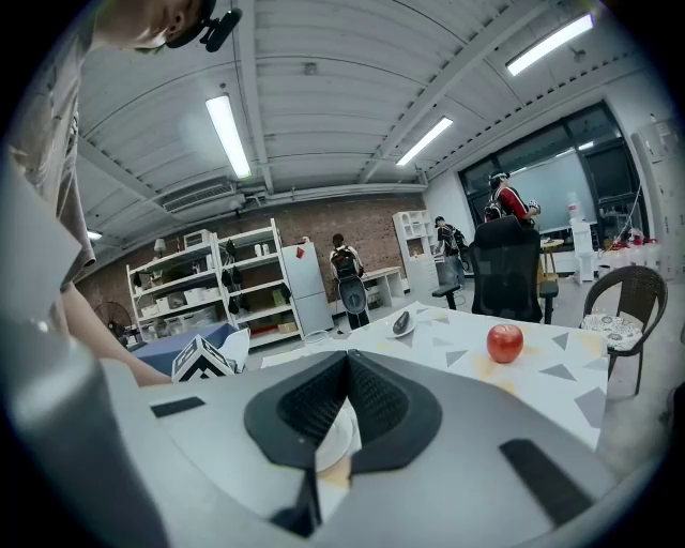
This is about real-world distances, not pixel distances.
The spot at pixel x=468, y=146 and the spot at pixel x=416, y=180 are 1.66 meters apart.
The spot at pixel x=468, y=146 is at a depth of 2.43 meters.
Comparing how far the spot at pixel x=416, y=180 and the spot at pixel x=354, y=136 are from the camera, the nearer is the spot at pixel x=354, y=136.
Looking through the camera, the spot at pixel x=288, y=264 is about 2.47 meters away.
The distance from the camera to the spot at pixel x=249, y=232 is 2.23 meters.
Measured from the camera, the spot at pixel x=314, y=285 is 2.58 meters away.
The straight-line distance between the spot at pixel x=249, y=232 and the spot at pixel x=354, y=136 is 2.21 meters.
